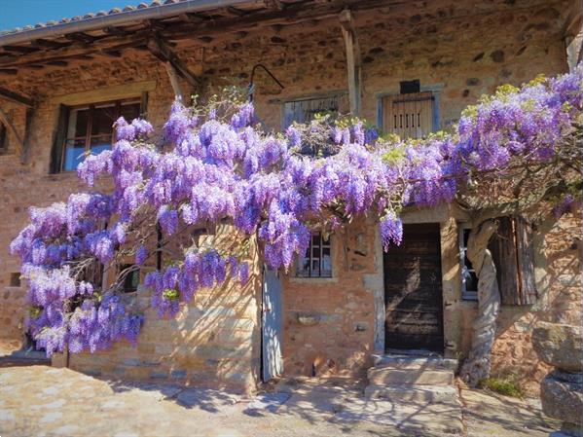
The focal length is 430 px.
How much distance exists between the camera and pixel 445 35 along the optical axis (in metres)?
5.68

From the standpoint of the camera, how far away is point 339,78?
238 inches

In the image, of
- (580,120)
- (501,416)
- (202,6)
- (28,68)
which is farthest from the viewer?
(28,68)

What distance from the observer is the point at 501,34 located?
5485 millimetres

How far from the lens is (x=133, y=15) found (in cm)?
515

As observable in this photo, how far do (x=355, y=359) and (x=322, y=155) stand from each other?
2.63 metres

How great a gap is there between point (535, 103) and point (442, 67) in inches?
84.7

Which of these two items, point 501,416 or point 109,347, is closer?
point 501,416

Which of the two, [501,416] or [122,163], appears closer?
[501,416]

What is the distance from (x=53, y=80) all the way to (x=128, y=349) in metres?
4.82

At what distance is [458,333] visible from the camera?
5131 mm

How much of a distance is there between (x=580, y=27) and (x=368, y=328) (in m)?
4.31

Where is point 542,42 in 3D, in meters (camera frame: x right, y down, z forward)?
(3.09, -2.17, 5.29)

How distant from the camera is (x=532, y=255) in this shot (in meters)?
5.02

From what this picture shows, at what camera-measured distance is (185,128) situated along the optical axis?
5.38 m

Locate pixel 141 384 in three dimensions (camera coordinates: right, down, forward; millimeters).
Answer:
(-1682, 1868, 4826)

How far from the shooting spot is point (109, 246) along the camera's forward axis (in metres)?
5.23

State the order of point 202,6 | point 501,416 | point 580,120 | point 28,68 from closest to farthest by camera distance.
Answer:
1. point 580,120
2. point 501,416
3. point 202,6
4. point 28,68

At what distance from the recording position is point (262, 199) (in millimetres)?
4555

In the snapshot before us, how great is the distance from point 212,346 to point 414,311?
8.74 feet

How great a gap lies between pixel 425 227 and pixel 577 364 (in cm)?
303

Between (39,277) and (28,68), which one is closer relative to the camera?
(39,277)

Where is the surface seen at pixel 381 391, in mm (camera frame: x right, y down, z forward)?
(966, 1869, 4636)
